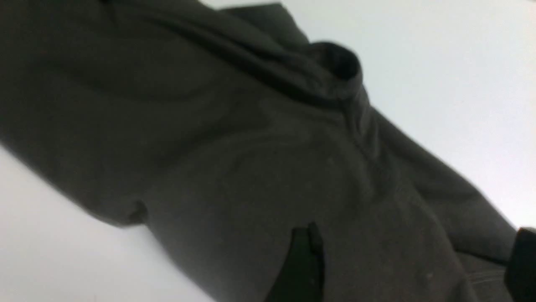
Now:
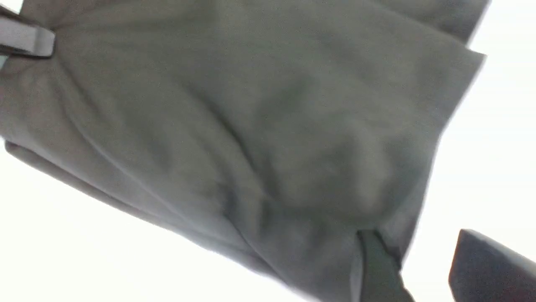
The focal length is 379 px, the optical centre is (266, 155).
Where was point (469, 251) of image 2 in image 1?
on the gripper
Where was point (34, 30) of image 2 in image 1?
out of view
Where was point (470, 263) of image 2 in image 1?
on the gripper
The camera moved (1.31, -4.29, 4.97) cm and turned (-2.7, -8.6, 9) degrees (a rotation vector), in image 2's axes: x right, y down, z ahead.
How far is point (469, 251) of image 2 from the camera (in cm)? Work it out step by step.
Match in image 1: it moves with the camera, so can't triangulate
Depth by eye ≈ 10.8 cm
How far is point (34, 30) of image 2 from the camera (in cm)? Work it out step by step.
Match in image 1: out of view, so can't triangulate
Depth by eye ≈ 27.3 cm
